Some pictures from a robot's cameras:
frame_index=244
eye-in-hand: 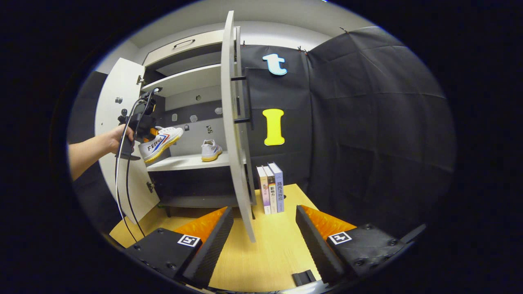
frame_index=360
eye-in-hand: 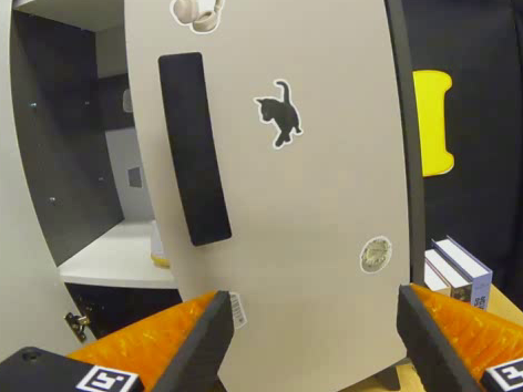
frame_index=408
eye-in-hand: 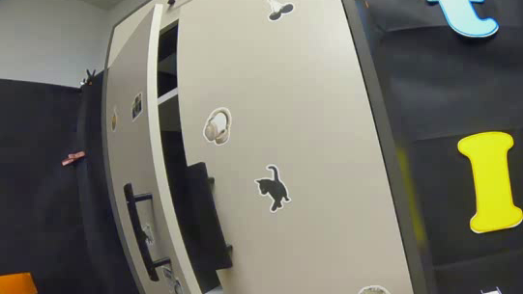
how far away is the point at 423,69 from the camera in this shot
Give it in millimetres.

730 millimetres

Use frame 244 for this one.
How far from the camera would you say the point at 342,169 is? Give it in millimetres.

802 millimetres

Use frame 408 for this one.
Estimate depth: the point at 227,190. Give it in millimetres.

383 millimetres

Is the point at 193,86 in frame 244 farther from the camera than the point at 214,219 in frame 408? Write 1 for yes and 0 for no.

1

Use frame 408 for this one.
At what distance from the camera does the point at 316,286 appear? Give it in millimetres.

331 millimetres

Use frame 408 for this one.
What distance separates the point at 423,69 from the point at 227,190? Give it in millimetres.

654 millimetres

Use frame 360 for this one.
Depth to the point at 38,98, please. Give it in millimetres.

446 millimetres

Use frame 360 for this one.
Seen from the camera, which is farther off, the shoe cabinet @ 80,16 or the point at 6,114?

The shoe cabinet @ 80,16

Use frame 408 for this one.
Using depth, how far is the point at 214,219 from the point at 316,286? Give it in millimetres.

154 millimetres

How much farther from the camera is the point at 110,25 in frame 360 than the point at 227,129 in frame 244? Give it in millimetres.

361 millimetres

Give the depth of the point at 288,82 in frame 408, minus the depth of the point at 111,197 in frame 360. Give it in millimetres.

-297 millimetres

